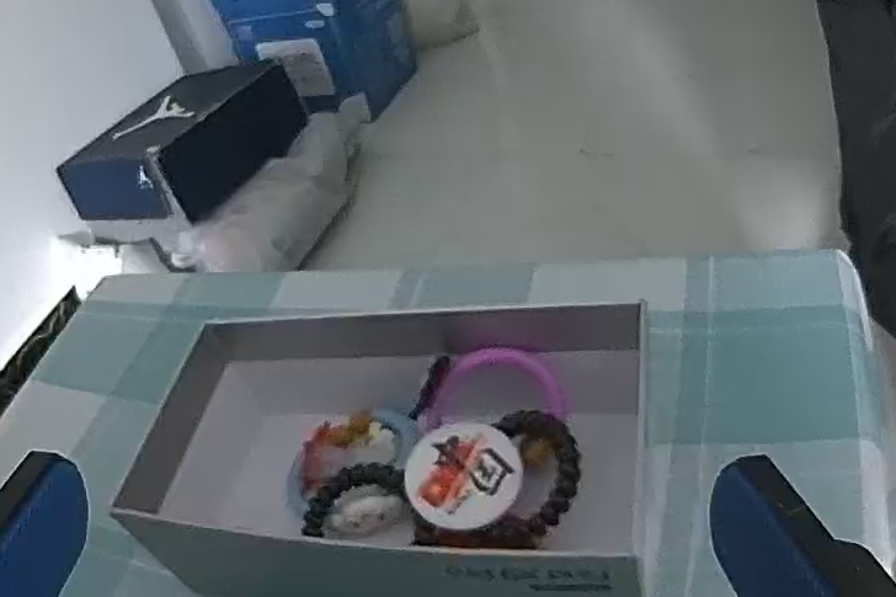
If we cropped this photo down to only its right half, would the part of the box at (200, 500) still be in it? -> No.
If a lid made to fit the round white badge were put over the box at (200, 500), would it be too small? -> Yes.
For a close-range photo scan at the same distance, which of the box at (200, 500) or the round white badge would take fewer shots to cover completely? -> The round white badge.
